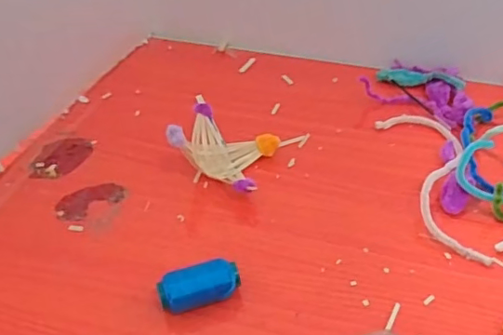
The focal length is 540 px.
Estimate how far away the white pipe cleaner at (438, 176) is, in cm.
46.6
